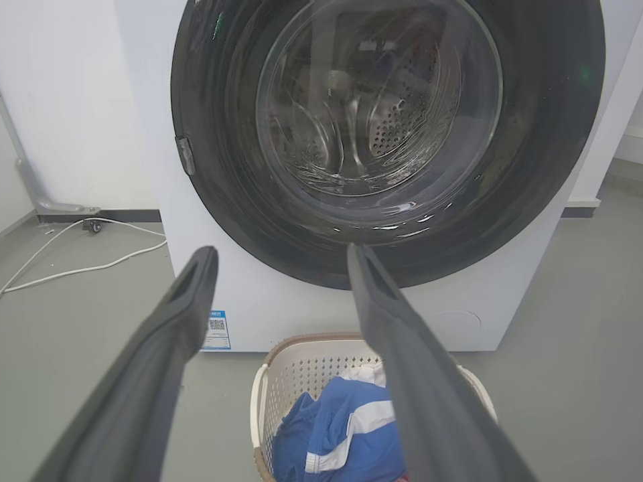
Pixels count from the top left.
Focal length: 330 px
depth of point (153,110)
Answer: Approximately 0.392 m.
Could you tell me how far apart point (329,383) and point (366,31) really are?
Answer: About 0.530 m apart.
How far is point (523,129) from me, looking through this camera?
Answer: Looks like 0.406 m.
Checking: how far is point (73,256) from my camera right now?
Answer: About 0.957 m.
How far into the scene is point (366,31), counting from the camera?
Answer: Estimated at 0.383 m.
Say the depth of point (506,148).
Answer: Approximately 0.423 m.
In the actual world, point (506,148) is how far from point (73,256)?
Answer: Approximately 1.147 m.
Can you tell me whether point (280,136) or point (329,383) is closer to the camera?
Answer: Point (280,136) is nearer.
